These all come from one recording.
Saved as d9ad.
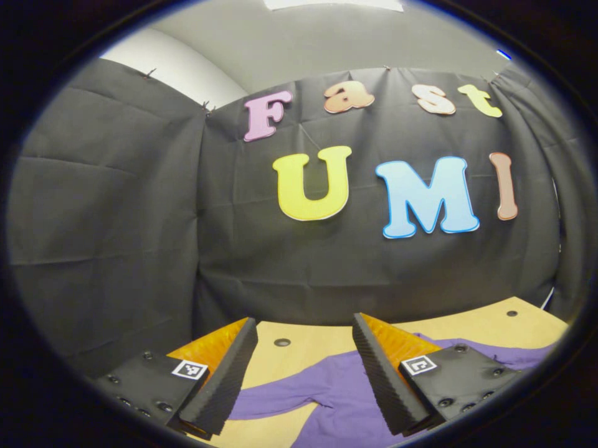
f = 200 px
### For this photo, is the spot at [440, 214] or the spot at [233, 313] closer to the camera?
The spot at [440, 214]

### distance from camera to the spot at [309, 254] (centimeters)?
78.3 cm

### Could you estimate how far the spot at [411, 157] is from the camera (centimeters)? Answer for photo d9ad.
68.0 cm

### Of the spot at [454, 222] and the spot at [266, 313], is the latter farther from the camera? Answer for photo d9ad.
Yes

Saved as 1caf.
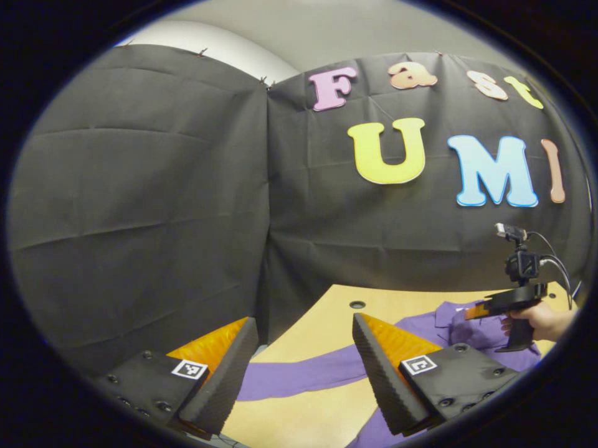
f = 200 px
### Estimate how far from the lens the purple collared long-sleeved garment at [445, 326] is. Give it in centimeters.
34.1 cm

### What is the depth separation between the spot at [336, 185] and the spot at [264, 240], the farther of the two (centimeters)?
21.2 cm

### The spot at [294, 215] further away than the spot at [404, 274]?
Yes

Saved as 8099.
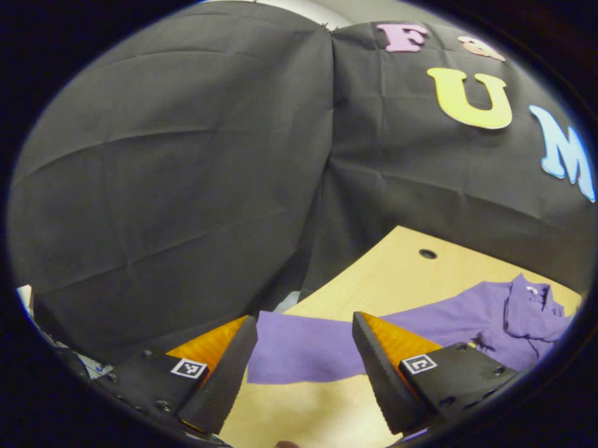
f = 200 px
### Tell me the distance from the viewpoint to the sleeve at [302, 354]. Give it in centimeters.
19.5 cm

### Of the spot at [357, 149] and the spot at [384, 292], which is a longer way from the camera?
The spot at [357, 149]

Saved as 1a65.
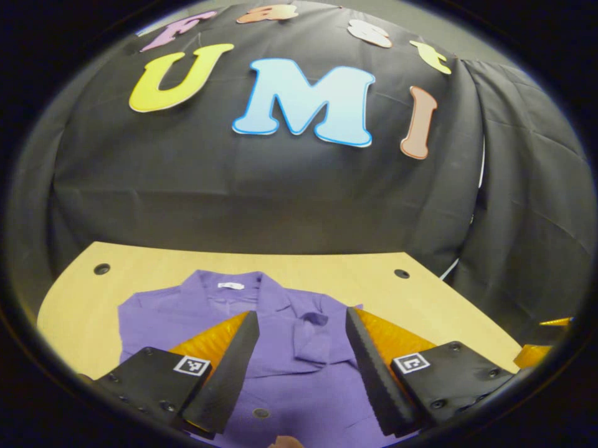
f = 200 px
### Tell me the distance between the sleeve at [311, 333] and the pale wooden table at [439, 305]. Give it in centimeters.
36.8 cm

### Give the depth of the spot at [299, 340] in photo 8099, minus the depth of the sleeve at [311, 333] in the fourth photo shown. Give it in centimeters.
-8.0 cm

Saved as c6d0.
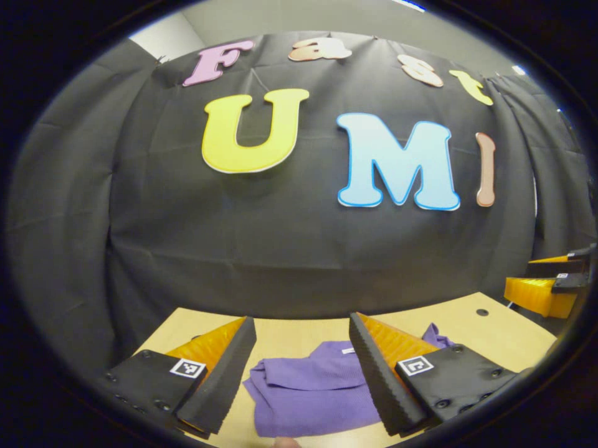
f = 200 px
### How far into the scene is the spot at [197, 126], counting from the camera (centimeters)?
56.0 cm

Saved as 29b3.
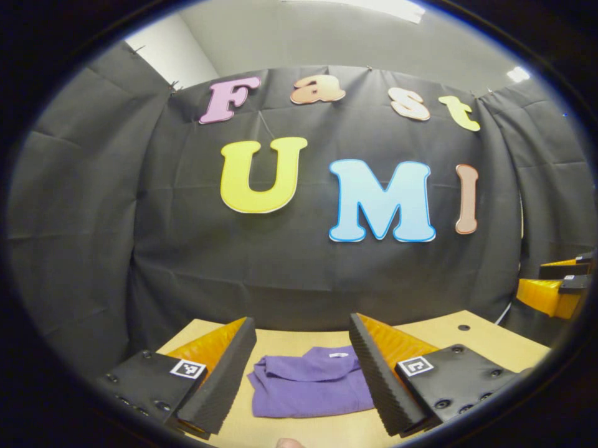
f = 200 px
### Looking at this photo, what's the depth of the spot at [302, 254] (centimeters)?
67.3 cm

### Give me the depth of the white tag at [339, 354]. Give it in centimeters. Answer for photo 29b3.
45.2 cm

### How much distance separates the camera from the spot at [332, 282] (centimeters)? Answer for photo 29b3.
64.8 cm

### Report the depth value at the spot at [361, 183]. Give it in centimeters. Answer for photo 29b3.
67.8 cm

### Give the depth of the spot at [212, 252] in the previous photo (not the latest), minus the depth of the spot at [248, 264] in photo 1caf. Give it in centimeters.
-45.8 cm

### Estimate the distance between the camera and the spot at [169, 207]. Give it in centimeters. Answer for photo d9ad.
89.9 cm

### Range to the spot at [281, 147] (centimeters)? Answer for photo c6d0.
53.9 cm

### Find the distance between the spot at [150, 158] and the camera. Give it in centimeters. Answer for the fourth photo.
44.5 cm

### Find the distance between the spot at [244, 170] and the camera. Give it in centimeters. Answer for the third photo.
68.1 cm

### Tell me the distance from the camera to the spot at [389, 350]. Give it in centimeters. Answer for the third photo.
7.9 cm

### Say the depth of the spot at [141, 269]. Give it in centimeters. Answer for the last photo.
73.1 cm

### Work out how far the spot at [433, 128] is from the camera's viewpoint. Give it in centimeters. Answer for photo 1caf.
63.1 cm

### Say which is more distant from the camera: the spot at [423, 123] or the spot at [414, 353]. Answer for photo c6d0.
The spot at [423, 123]

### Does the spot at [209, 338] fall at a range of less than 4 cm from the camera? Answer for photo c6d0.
No

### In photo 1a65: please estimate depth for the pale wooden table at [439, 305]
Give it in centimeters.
39.4 cm

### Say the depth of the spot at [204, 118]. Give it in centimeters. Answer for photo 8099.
51.8 cm

